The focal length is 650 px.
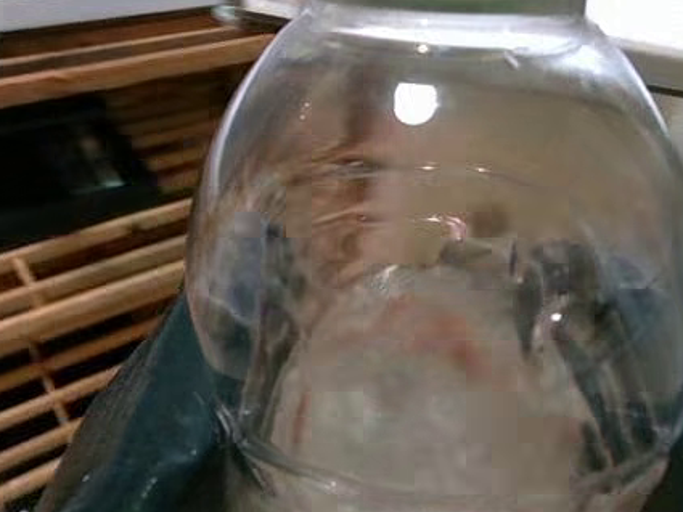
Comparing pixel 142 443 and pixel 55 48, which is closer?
pixel 142 443

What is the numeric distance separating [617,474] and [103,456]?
50 millimetres

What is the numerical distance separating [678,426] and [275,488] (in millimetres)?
42

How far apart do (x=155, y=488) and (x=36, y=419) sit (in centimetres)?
60.6

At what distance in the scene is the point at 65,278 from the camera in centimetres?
51.2

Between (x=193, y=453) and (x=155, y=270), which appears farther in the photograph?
(x=155, y=270)

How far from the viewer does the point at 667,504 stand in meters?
0.07

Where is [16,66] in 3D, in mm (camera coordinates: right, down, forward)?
(-196, -115, 390)

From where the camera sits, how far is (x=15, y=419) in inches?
22.16

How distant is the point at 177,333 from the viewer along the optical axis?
7.3 cm

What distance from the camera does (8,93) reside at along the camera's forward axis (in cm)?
37.6

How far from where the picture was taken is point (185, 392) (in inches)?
2.61

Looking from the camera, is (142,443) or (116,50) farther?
(116,50)

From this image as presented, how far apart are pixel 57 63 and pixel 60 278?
182 mm

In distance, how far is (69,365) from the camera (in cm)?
57.2

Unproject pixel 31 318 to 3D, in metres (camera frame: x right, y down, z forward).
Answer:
(-0.226, 0.045, 0.487)

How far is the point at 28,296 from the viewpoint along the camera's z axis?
1.630 ft
